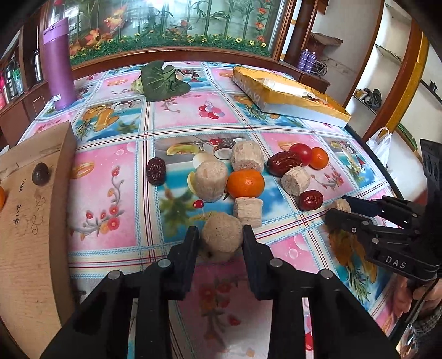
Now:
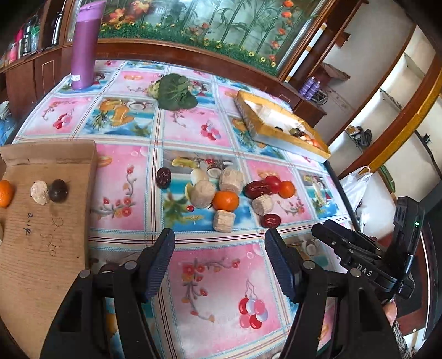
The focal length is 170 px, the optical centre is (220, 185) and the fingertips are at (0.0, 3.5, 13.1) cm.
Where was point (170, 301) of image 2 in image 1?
[186, 341]
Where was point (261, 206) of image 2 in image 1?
[295, 182]
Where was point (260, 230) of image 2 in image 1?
[300, 216]
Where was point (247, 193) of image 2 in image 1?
[271, 170]
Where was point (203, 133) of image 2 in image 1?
[202, 114]
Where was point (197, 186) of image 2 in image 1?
[200, 169]
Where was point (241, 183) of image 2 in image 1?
[261, 157]
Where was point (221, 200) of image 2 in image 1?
[238, 184]
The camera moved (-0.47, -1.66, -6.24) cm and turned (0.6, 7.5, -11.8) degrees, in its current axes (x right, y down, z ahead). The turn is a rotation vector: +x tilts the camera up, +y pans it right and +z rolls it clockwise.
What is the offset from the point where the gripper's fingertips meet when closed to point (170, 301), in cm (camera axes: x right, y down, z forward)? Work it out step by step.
In image 1: (186, 341)
Lens distortion: too large to triangulate
Estimated depth ≈ 13.4 cm
Right of the camera ≈ -5.0 cm
Down from the camera ≈ 11.5 cm
From the fingertips = (right, down, depth) - fingertips = (-5.0, 11.5, 13.4) - (0.0, 3.5, 13.1) = (-5.0, 8.0, 0.3) cm
Is that point where the fingertips would close? no
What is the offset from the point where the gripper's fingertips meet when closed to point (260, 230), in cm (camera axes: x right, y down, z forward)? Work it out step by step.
In image 1: (300, 216)
Lens distortion: small
Without the rotation = (300, 216) rotated by (-0.6, -7.5, 11.8) degrees = (267, 229)
Parallax in x = 267 - 260 = 7 px, too small to triangulate
Estimated depth ≈ 23.0 cm
Right of the camera ≈ 5.8 cm
Down from the camera ≈ 6.3 cm
From the fingertips = (right, down, depth) - fingertips = (5.8, 6.3, 23.0) - (0.0, 3.5, 13.1) = (5.8, 2.8, 9.9) cm
Is that point where the fingertips would close? no
